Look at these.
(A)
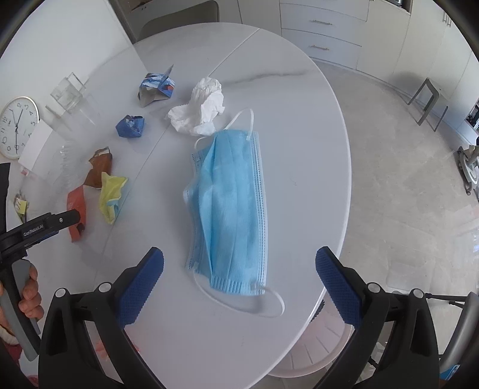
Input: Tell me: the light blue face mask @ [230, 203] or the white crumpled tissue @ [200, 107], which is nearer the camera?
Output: The light blue face mask.
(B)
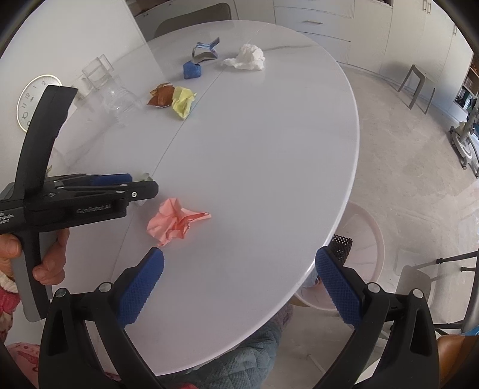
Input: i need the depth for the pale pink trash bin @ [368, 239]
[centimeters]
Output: About 36.7 cm.
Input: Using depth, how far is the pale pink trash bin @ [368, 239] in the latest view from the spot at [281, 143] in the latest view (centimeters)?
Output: About 35.9 cm.
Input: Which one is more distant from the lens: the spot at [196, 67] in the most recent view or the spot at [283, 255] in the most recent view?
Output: The spot at [196, 67] in the most recent view.
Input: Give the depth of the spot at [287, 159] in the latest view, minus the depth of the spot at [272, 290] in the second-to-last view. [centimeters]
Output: 5.0 cm.
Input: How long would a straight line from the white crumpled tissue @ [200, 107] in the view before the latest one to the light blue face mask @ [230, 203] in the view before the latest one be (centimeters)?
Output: About 12.9 cm.
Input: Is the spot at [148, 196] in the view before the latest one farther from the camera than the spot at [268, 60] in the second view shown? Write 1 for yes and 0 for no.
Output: 0
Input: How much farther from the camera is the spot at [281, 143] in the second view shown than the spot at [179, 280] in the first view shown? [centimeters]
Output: 4.5 cm.
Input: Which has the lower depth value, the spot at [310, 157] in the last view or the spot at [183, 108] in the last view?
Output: The spot at [310, 157] in the last view.
